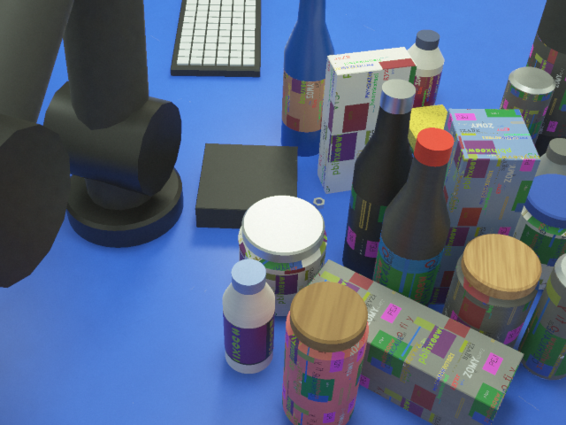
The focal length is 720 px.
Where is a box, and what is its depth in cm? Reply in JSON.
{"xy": [354, 108], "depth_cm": 79.4}
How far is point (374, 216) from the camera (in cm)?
71.2
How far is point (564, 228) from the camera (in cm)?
71.4
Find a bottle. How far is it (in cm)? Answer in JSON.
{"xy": [248, 318], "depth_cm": 63.4}
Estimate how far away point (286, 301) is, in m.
0.721
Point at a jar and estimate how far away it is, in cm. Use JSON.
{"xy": [494, 287], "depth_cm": 61.9}
